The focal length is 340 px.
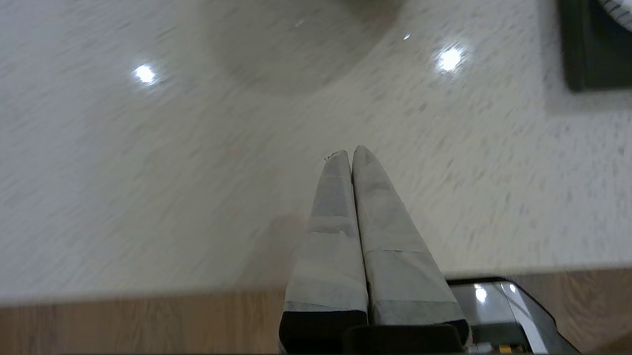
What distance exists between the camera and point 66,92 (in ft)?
0.627

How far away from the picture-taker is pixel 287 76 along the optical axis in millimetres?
190

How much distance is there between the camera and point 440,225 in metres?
0.183

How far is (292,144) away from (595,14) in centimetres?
17.8

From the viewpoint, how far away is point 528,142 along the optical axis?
0.185 meters

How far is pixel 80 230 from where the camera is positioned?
18.5 cm

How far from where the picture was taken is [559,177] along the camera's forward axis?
184 millimetres

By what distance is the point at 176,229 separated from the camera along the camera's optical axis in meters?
0.184

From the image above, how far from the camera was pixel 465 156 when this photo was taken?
0.185m

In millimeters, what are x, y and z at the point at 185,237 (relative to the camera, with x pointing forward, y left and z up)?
(184, 70, -32)

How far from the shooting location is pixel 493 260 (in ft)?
0.593

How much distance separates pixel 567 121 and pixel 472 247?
89 mm

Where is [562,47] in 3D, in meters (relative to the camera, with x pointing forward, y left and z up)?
(0.187, -0.138, 0.072)

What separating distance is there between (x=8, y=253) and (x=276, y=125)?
162 millimetres

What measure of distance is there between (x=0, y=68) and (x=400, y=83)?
225mm

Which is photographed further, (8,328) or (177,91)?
(8,328)

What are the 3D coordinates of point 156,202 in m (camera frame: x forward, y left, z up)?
(0.185, 0.087, -0.014)

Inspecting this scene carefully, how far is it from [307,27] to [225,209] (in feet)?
0.366

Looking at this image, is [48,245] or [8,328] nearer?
[48,245]

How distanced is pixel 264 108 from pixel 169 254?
9.5 centimetres
